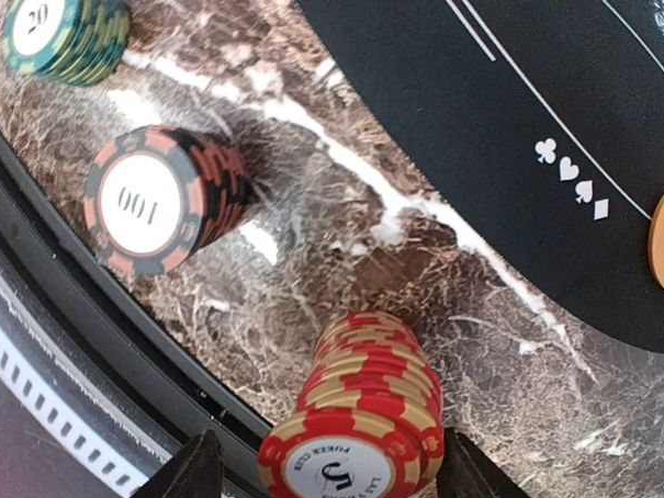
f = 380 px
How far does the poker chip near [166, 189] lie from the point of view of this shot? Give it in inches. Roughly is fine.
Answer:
about 3 inches
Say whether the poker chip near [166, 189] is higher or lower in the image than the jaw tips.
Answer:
higher
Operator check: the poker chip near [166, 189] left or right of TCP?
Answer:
left
